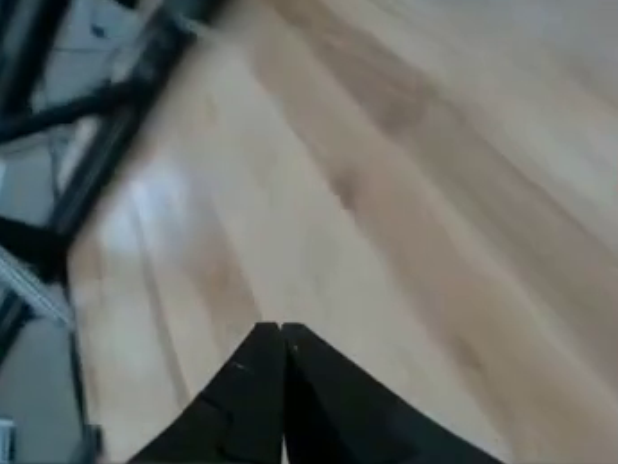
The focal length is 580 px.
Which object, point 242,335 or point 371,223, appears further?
point 242,335

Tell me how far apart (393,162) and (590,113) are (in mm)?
99

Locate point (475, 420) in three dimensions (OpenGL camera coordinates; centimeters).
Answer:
(6.8, -7.9, -25.2)

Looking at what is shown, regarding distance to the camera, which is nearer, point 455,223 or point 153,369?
point 455,223

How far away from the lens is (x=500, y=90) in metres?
0.289

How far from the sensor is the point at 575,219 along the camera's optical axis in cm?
24.7

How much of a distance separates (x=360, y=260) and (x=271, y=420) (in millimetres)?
256

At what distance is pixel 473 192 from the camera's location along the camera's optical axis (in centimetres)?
28.4

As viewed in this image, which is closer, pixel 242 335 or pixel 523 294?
pixel 523 294

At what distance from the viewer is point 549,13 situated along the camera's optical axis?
28.3cm

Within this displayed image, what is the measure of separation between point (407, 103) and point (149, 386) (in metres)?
0.283

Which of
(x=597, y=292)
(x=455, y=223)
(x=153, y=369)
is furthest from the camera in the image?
(x=153, y=369)

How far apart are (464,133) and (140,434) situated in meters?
0.320

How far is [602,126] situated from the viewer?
0.823ft

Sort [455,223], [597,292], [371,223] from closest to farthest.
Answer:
1. [597,292]
2. [455,223]
3. [371,223]

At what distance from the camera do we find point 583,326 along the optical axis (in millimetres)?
234

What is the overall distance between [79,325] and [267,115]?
12.13 inches

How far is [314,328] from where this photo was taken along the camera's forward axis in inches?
13.10

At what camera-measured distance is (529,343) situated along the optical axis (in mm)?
246

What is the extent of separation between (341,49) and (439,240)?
16.0 centimetres

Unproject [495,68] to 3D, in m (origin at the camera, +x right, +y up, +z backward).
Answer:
(0.088, 0.078, -0.295)

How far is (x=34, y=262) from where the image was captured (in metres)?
0.628

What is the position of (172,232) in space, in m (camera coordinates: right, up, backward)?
(-0.115, 0.000, -0.480)
